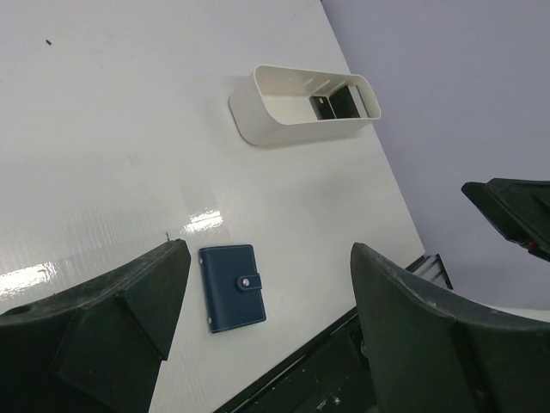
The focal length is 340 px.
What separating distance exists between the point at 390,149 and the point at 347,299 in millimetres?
436

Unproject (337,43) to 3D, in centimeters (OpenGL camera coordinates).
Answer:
(14.9, 42.2, -84.9)

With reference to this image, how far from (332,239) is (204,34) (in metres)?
0.408

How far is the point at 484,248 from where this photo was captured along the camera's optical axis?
0.747 m

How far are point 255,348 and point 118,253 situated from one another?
21.0 centimetres

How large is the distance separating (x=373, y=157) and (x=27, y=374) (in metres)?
0.784

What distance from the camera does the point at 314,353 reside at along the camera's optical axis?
19.55 inches

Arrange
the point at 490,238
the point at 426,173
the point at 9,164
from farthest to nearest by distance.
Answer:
the point at 426,173 → the point at 490,238 → the point at 9,164

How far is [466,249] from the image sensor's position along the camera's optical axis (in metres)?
0.776

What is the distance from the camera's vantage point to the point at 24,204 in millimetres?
324

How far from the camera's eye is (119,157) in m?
0.399

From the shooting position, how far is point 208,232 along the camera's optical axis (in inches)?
17.54

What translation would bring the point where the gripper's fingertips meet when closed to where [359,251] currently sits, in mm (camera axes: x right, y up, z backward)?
(36, 0, 18)

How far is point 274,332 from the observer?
1.519 feet

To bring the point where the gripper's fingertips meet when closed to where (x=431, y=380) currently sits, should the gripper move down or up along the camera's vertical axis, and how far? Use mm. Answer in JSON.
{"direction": "down", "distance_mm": 20}

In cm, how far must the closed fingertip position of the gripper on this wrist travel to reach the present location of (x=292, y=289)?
37.3

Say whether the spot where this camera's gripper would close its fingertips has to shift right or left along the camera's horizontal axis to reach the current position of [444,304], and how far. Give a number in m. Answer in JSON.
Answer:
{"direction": "right", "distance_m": 0.044}

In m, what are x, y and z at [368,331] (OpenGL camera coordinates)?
(0.031, -0.043, -0.118)

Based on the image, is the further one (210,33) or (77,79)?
(210,33)

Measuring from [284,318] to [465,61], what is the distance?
638 mm

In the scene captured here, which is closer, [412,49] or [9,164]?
[9,164]

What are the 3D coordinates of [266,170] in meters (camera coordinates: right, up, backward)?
(-0.019, 0.063, -0.548)

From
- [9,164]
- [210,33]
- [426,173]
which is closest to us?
[9,164]

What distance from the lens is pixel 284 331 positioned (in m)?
0.475

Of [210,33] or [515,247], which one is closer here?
[210,33]

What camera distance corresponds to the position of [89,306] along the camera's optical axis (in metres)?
0.075
